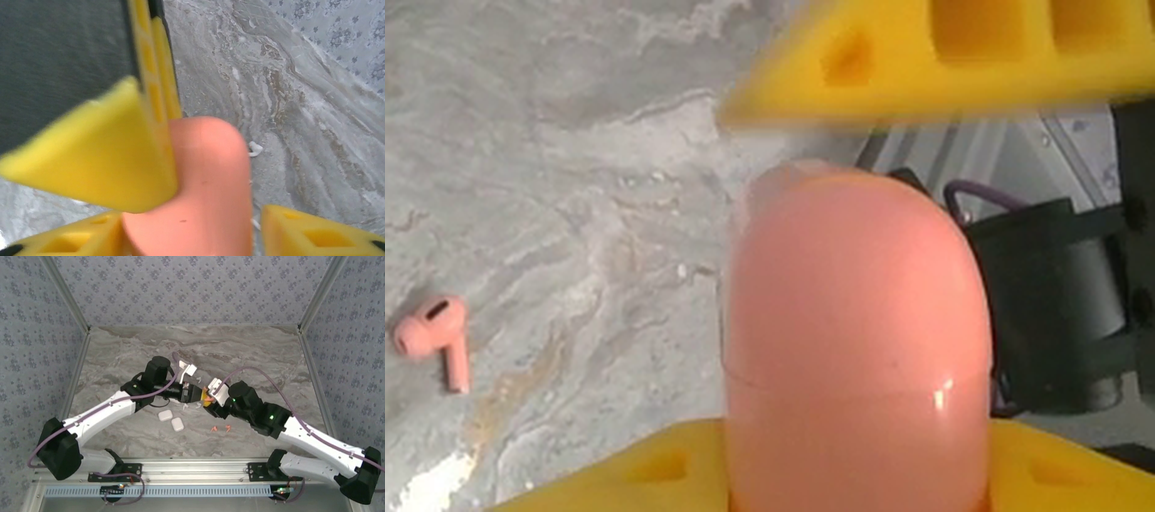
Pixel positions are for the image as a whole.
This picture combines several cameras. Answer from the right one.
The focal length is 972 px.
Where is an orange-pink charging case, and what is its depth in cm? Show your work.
Location: (854, 390)
Edges: (726, 436), (988, 436)
Size in the image = 988 - 726 = 262 px
Physical size ≈ 2.0 cm
Distance from the camera = focal length × physical size / size in the image = 972 × 2.0 / 262 = 7.4 cm
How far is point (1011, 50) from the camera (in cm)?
10.4
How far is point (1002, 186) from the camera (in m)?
0.66
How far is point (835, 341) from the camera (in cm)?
6.9
